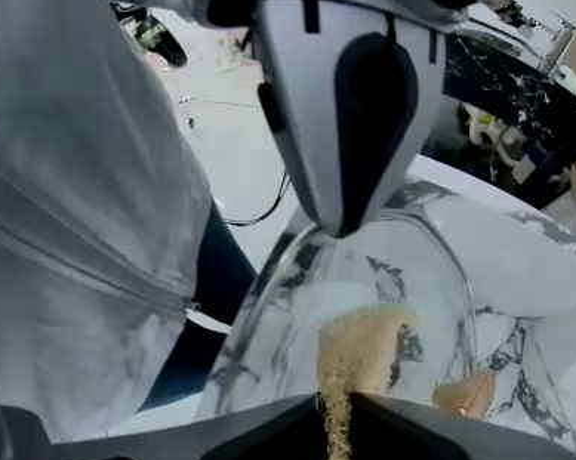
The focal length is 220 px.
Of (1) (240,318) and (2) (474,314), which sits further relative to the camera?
(2) (474,314)

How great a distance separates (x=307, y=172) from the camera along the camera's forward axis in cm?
9.3

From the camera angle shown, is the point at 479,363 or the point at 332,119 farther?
the point at 479,363

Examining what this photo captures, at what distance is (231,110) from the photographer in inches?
70.45

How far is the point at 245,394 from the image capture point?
0.337 feet

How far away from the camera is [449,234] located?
18.8 cm

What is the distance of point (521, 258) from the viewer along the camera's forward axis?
0.147 metres

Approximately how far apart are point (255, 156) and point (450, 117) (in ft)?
3.899

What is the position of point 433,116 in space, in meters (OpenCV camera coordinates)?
(0.072, -0.065, 0.101)

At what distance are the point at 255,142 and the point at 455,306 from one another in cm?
150.3

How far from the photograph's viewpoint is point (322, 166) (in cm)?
9.2

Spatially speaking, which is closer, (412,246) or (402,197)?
(402,197)

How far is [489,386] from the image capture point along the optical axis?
0.301 feet

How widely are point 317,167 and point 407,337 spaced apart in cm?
25.9

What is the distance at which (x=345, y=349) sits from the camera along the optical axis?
9.5 centimetres

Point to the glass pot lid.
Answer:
(436, 284)

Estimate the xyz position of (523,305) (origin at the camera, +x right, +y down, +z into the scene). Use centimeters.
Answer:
(31.8, 8.6, 18.7)

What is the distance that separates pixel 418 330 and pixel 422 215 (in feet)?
0.533
